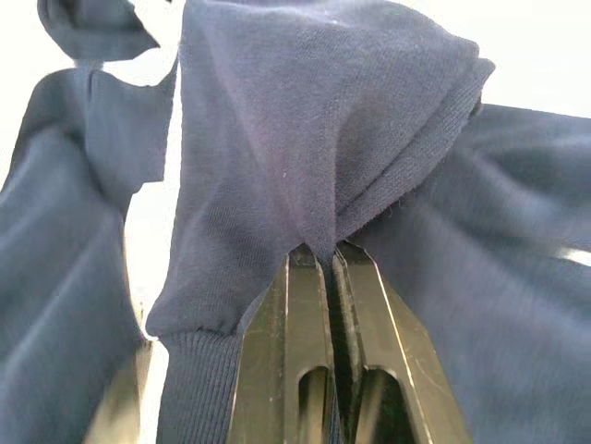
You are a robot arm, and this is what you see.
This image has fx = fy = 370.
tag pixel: No tag visible.
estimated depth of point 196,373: 3.5 inches.
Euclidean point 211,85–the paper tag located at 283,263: Not found.
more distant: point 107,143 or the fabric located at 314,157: Point 107,143.
